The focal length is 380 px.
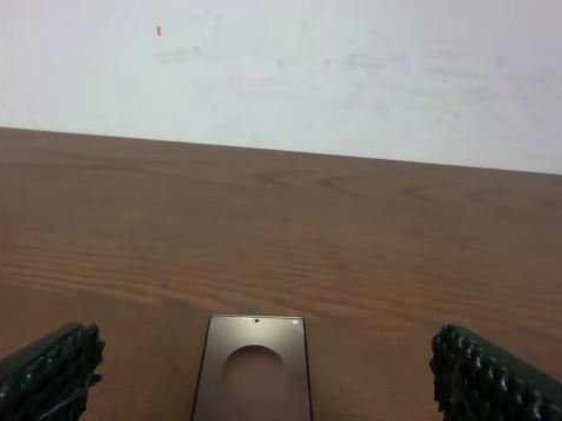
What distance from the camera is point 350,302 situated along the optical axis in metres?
0.339

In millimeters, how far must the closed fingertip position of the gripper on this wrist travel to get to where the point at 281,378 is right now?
192

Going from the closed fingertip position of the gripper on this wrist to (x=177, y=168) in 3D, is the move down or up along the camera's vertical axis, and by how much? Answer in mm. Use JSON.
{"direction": "up", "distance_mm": 92}

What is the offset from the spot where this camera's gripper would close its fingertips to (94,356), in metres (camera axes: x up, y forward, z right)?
(-0.005, 0.003, -0.045)

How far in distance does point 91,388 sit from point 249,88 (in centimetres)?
45.2

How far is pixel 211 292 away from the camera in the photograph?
1.097 ft

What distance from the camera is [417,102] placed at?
57.6 cm

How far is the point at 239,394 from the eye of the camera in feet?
0.837

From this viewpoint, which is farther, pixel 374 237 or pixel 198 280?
pixel 374 237

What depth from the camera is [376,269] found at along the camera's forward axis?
380 millimetres

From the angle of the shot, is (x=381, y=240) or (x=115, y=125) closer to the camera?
(x=381, y=240)

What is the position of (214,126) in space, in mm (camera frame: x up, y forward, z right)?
(134, 606, -106)

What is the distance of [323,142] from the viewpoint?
2.011ft

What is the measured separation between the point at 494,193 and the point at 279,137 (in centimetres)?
32.4

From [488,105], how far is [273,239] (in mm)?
404

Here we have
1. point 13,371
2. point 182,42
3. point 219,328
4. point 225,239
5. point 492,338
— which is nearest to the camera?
point 13,371

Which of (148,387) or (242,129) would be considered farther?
(242,129)

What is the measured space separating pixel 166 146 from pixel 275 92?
19.0 centimetres

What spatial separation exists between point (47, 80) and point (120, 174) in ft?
0.738

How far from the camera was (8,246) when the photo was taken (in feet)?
1.191

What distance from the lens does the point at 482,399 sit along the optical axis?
0.080 m

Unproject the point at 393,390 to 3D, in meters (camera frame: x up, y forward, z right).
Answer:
(-0.127, 0.270, 0.080)

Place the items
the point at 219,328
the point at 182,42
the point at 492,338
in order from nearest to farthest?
1. the point at 219,328
2. the point at 492,338
3. the point at 182,42

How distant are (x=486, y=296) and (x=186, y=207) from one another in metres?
0.328

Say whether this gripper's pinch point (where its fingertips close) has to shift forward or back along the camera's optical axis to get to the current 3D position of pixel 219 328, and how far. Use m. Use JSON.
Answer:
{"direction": "forward", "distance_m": 0.200}

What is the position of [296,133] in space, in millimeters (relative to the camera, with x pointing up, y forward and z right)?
(122, 608, 25)

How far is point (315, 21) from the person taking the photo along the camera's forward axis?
52.3 cm
